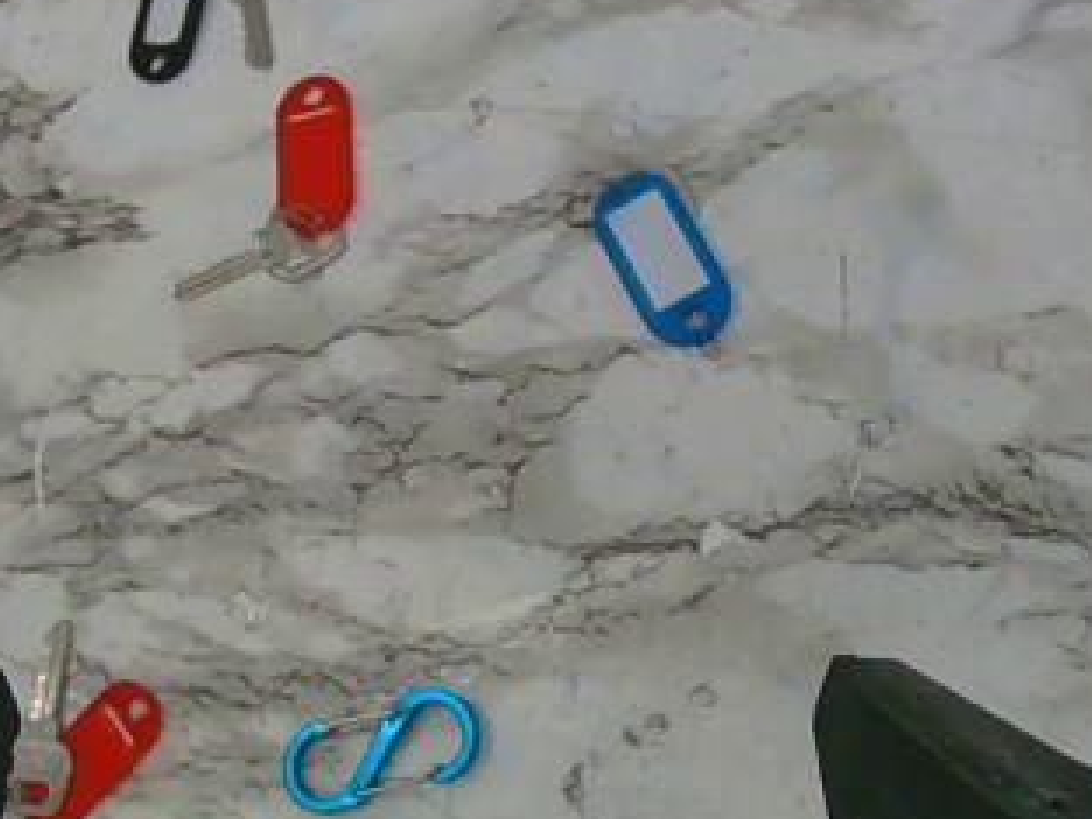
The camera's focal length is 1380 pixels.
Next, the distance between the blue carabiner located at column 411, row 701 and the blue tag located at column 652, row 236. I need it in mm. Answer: 128 mm
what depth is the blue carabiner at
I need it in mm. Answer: 331 mm
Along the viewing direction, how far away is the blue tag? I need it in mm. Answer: 339 mm
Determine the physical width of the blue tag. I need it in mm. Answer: 22 mm
